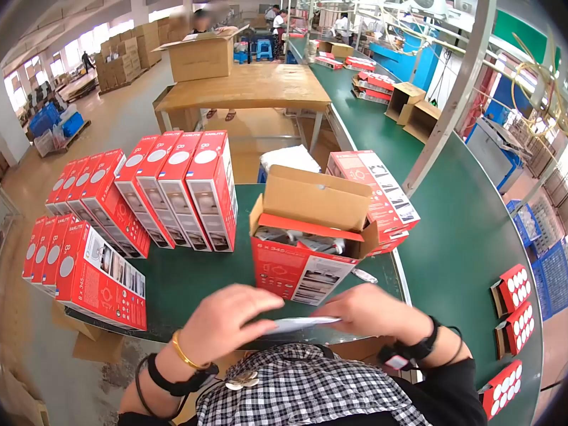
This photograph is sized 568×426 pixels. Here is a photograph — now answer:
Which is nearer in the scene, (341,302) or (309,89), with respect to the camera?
(341,302)

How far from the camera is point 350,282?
2.078 ft

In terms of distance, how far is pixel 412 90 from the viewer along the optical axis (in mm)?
1218

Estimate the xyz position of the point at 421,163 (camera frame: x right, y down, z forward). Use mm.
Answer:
(410, -147, 543)

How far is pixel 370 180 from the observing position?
0.639 m

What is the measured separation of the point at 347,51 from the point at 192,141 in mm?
2772

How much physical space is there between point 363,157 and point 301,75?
4.550 ft

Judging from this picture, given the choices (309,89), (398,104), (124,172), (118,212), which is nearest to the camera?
(124,172)

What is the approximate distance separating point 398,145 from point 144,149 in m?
1.504

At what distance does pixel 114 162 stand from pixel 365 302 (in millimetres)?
633

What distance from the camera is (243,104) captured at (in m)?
1.332

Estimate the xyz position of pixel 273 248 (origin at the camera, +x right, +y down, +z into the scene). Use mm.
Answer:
(-17, 58, 359)

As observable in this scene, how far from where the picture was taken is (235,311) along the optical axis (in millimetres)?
228

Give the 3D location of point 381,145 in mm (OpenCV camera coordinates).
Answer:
(712, -487, 1412)

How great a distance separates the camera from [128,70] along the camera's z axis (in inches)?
133.48

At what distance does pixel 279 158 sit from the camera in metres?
1.242

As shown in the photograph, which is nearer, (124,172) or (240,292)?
(240,292)

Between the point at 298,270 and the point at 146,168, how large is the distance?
15.96 inches

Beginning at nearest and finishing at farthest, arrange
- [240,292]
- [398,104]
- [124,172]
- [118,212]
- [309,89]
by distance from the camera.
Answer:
[240,292] → [124,172] → [118,212] → [398,104] → [309,89]

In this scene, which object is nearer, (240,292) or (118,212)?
(240,292)

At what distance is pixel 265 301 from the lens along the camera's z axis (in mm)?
251

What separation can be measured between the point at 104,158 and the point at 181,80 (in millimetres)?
1535

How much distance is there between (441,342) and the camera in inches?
8.57
